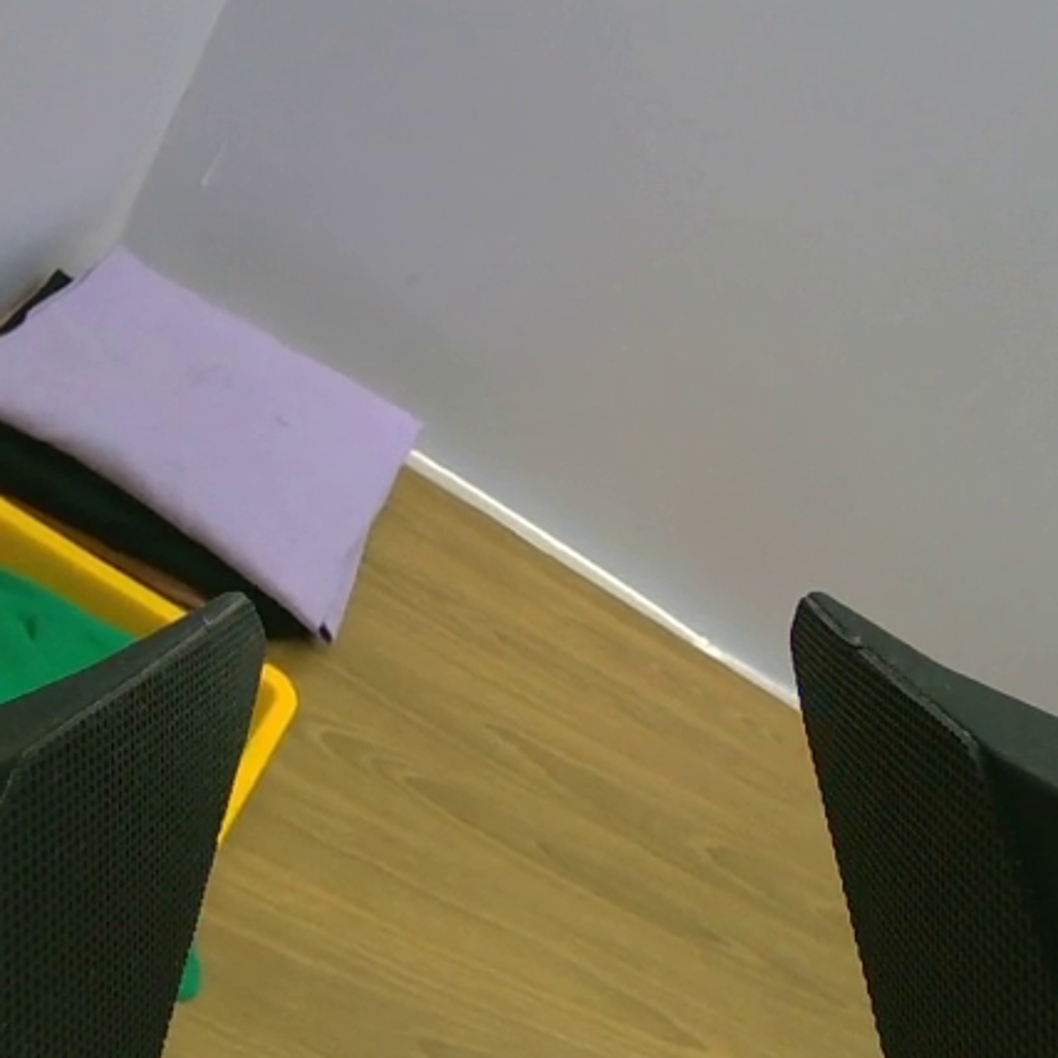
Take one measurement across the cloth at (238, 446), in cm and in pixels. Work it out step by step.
Physical span ≈ 23.7 cm
Edge pixels: (30, 317), (369, 527)
Apparent span = sqrt((369 - 30)^2 + (527 - 317)^2) = 399 px
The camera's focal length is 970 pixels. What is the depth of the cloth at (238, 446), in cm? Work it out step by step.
Distance = focal length * physical span / apparent span = 970 * 23.7 / 399 = 57.6 cm
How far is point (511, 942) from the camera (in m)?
0.537
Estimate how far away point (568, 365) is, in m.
0.807
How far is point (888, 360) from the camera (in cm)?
78.1
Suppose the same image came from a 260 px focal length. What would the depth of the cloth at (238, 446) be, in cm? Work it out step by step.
Distance = focal length * physical span / apparent span = 260 * 23.7 / 399 = 15.4 cm
